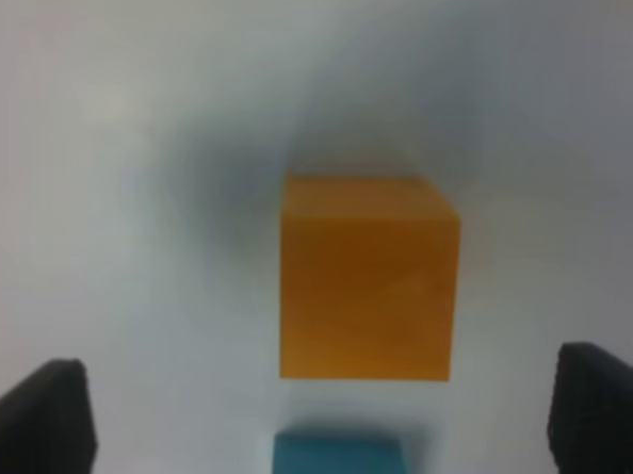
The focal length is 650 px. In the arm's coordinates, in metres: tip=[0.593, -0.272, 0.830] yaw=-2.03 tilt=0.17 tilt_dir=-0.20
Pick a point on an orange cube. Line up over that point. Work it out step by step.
Orange cube: at (369, 249)
Where the gripper would land: (306, 312)
Offset right in the image: about 0.015 m
Offset up in the image: about 0.015 m
Image right, in the arm's axes = (cos(yaw), sin(yaw)) = (cos(-2.03), sin(-2.03)) = (-0.443, -0.896)
Image up, in the arm's axes = (-sin(yaw), cos(yaw)) = (0.896, -0.443)
Move = offset right * image right + offset up * image up = 0.015 * (-0.443, -0.896) + 0.015 * (0.896, -0.443) = (0.007, -0.020) m
Target = tip + move = (0.593, -0.272) + (0.007, -0.020) = (0.600, -0.292) m
Distance to move = sqrt(0.007^2 + (-0.020)^2) = 0.021 m
Lined up to begin with (within 0.02 m)? 0.021 >= 0.02, so no
